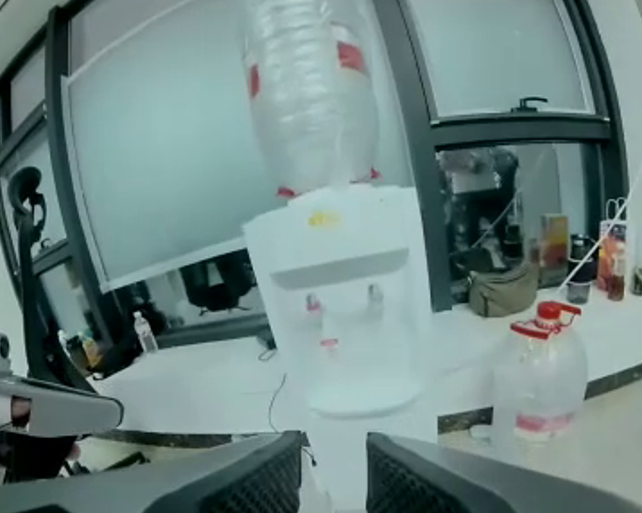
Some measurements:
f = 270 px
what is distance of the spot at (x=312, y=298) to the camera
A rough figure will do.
0.46 metres

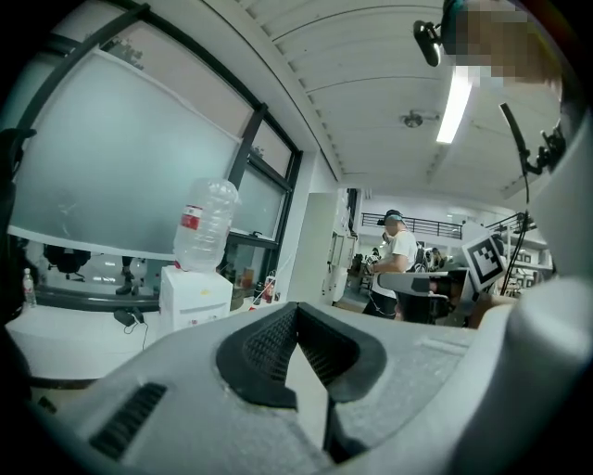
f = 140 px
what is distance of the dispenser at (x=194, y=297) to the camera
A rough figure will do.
0.50 metres

